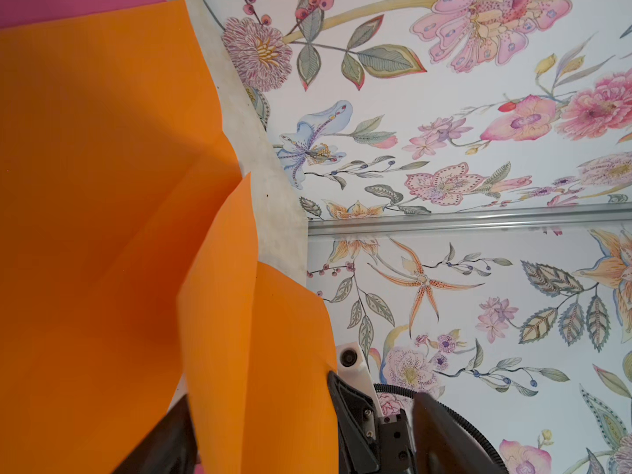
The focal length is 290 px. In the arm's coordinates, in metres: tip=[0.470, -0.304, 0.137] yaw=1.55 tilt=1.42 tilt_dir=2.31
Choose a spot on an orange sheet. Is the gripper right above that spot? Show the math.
Orange sheet: at (65, 169)
Where the gripper would land: (8, 395)
Error right in the image ~ 0.000 m
Error up in the image ~ 0.096 m
Image right, in the arm's axes = (cos(yaw), sin(yaw)) = (cos(1.55), sin(1.55)) = (0.021, 1.000)
Image up, in the arm's axes = (-sin(yaw), cos(yaw)) = (-1.000, 0.021)
Move = error right * image right + error up * image up = 0.000 * (0.021, 1.000) + 0.096 * (-1.000, 0.021) = (-0.096, 0.002) m
Target = tip + move = (0.470, -0.304) + (-0.096, 0.002) = (0.374, -0.302) m
Distance to move = sqrt((-0.096)**2 + 0.002**2) = 0.096 m
Lined up (within 0.02 m)? 0.096 >= 0.02, so no
